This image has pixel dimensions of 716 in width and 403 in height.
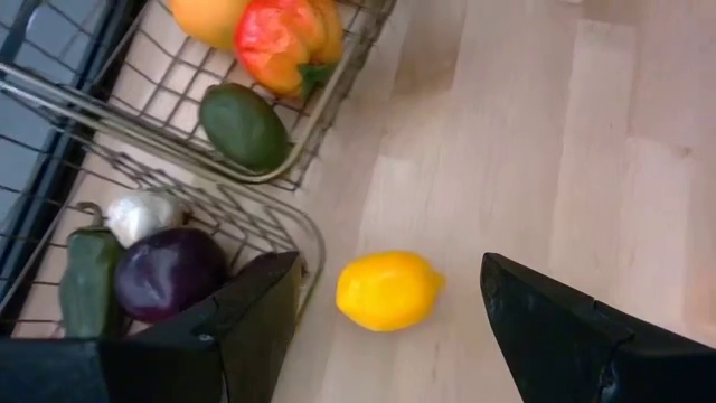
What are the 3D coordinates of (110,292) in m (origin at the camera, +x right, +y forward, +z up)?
(-0.171, 0.243, -0.059)

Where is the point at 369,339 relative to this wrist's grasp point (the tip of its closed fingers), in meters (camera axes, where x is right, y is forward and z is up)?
(-0.004, 0.152, -0.078)

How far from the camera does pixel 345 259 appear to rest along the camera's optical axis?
0.900 ft

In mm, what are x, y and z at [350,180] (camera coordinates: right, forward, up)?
(-8, 287, 19)

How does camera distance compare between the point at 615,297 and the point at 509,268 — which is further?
the point at 615,297

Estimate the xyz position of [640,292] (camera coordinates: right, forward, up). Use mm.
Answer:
(199, 256, -62)

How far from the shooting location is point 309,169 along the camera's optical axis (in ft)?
0.956

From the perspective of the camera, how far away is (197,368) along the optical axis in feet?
0.174

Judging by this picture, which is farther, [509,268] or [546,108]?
[546,108]

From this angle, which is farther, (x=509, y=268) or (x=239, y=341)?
(x=509, y=268)

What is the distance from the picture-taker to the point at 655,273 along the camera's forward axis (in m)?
0.258

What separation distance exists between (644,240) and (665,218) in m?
0.023

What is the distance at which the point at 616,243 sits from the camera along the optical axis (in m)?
0.264

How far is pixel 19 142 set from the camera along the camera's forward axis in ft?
0.941

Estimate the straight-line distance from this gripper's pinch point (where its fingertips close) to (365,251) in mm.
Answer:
166

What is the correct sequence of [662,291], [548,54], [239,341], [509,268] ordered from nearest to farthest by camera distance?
[239,341], [509,268], [662,291], [548,54]

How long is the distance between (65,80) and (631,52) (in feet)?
1.576

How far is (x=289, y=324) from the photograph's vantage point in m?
0.094

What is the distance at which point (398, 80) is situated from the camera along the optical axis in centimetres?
30.4

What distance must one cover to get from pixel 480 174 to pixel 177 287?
22.8 cm

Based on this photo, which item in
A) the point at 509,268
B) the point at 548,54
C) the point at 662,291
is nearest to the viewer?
the point at 509,268

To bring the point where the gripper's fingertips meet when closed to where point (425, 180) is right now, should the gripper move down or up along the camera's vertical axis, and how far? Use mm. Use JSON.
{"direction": "up", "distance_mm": 38}

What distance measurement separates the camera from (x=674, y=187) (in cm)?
27.0

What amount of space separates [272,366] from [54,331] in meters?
0.293

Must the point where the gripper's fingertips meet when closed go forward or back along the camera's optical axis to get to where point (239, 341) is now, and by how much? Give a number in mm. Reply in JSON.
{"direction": "back", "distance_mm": 43}

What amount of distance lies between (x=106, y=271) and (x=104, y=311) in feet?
0.088

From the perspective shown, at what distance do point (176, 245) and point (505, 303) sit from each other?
0.211 meters
